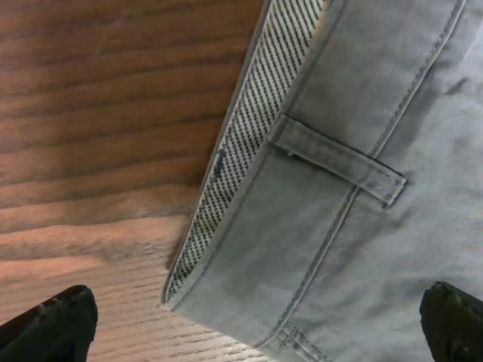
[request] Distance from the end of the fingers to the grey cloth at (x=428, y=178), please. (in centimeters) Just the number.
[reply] 9
